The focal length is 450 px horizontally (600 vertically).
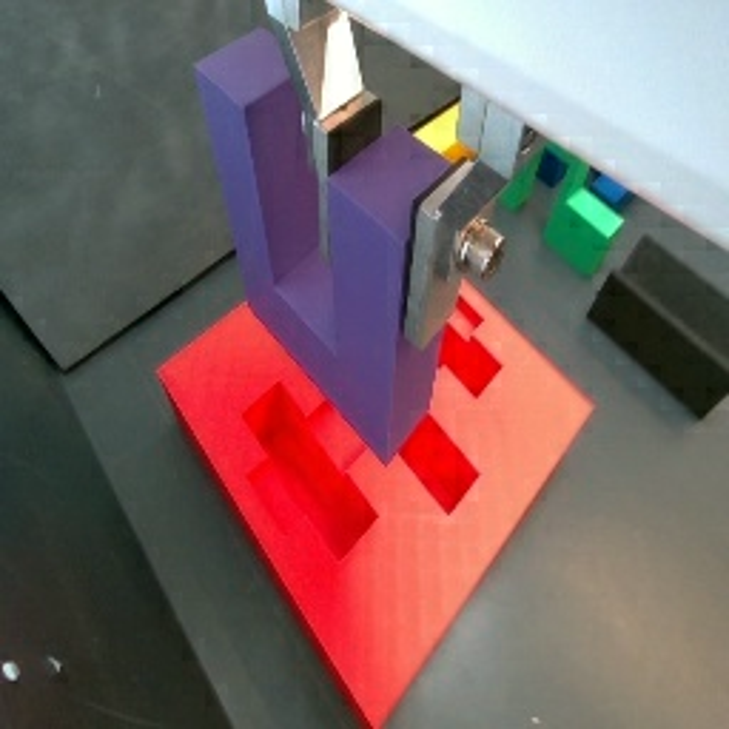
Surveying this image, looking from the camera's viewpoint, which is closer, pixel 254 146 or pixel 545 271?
pixel 254 146

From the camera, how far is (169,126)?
40.5cm

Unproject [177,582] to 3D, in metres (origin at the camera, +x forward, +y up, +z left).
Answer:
(0.311, -0.113, 0.125)

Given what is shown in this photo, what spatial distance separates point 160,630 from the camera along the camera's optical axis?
276mm

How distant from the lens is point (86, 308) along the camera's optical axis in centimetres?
38.0

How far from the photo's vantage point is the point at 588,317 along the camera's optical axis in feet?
1.45

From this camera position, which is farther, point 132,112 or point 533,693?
point 132,112

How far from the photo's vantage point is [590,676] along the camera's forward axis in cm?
30.0

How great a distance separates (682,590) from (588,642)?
0.278ft

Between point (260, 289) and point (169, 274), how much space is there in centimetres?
24.6

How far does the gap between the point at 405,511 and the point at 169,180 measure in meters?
0.31

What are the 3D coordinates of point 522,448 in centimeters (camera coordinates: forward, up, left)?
(31.2, -4.3, -11.7)

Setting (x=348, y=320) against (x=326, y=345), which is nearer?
(x=348, y=320)

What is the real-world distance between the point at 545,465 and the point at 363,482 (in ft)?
0.42

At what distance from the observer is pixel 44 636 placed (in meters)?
0.19

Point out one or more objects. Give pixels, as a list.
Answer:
- board (314, 528)

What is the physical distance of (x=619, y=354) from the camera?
0.42 m

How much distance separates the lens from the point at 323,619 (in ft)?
0.84
